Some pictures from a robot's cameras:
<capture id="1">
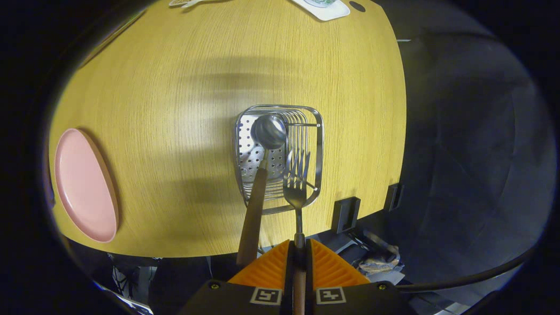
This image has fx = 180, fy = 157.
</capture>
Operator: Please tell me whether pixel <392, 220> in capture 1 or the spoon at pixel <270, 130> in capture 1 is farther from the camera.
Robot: Pixel <392, 220> in capture 1
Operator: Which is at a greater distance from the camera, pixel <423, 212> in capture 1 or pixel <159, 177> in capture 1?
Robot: Pixel <423, 212> in capture 1
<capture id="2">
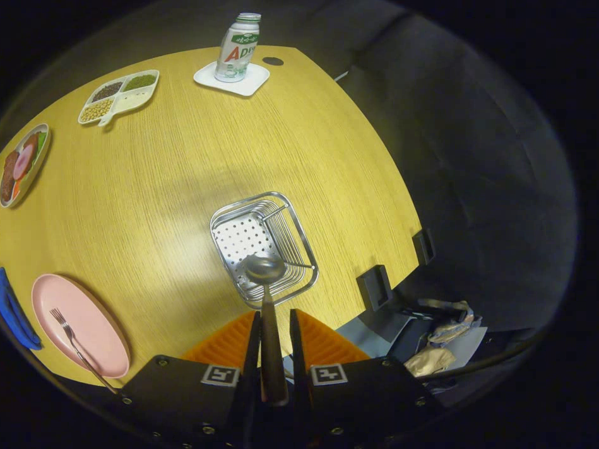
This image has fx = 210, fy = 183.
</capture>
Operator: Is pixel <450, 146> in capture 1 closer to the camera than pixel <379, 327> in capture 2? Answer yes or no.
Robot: Yes
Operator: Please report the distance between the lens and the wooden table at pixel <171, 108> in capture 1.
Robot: Approx. 0.194 m
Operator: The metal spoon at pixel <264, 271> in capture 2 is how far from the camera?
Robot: Approx. 0.226 m
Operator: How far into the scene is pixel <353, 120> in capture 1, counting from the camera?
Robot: Approx. 0.306 m
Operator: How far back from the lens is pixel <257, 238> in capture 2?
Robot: Approx. 0.273 m
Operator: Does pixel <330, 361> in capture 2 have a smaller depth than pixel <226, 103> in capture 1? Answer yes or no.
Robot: Yes
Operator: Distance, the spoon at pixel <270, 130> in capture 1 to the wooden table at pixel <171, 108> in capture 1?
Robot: Approx. 0.143 m
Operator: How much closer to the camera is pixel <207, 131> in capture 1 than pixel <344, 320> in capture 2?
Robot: 0.092 m
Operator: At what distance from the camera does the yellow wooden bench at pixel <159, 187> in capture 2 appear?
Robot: Approx. 0.230 m
